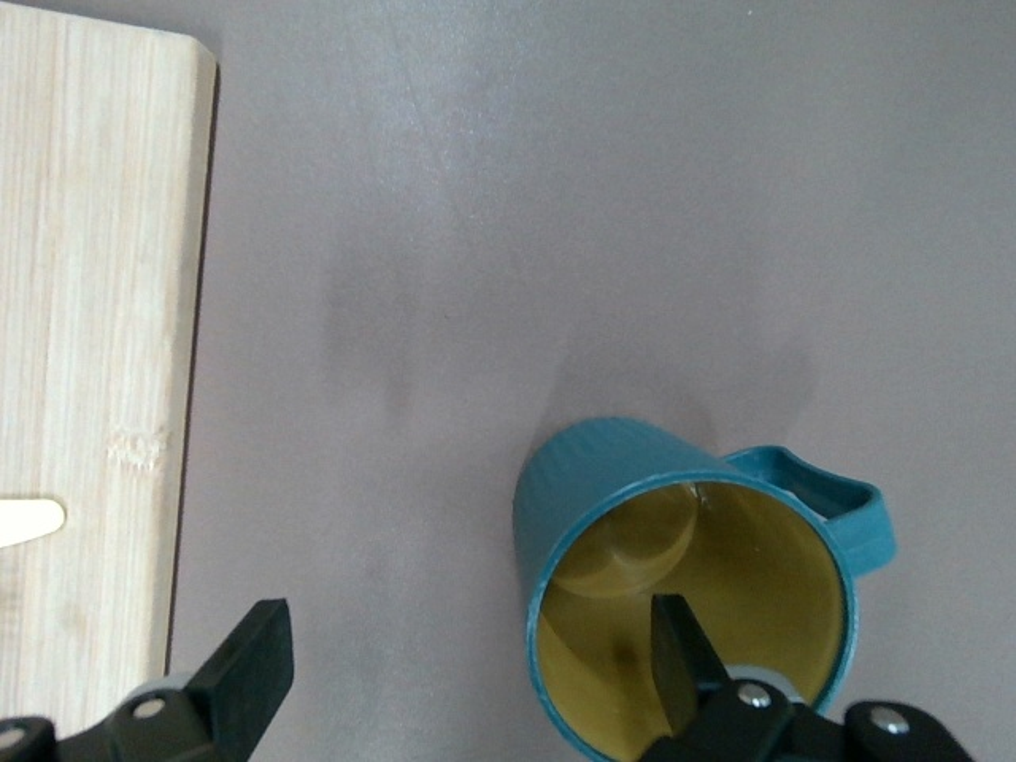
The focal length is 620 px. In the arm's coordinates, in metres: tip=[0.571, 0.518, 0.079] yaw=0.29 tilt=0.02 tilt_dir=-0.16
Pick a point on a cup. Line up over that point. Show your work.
Cup: at (734, 575)
Spot straight below the gripper: (478, 513)
Gap right in the image ≈ 0.090 m
Gap up in the image ≈ -0.014 m
Image right, in the arm's axes = (cos(yaw), sin(yaw)) = (cos(0.29), sin(0.29)) = (0.958, 0.286)
Image up, in the arm's axes = (-sin(yaw), cos(yaw)) = (-0.286, 0.958)
Move = gap right · image right + gap up · image up = 0.090 · (0.958, 0.286) + (-0.014) · (-0.286, 0.958) = (0.090, 0.012) m
New position = tip + move = (0.571, 0.518) + (0.090, 0.012) = (0.661, 0.530) m
Distance to move = √(0.090² + 0.012²) = 0.091 m
Lined up before moving (within 0.02 m)? 0.091 ≥ 0.02, so no
